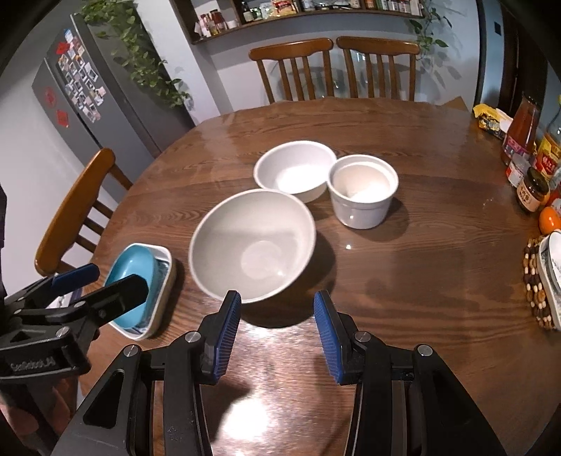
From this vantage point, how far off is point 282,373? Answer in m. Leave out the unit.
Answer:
0.193
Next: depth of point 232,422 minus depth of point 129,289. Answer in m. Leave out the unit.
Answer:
0.070
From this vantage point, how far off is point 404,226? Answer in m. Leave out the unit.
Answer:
0.245
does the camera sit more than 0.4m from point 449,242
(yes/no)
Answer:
no
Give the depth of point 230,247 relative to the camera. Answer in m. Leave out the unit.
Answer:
0.270
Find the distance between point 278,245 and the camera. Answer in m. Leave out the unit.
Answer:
0.265
